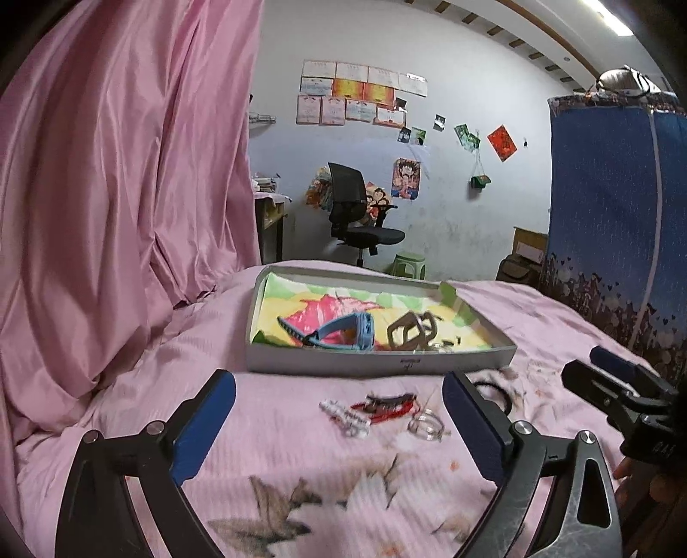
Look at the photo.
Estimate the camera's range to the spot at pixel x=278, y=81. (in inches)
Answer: 65.3
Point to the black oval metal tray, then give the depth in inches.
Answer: not in the image
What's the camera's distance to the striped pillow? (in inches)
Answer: not in this picture
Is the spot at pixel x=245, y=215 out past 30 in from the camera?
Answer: yes
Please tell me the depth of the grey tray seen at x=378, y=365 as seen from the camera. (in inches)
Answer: 10.0
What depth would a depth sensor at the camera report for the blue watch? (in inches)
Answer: 11.5
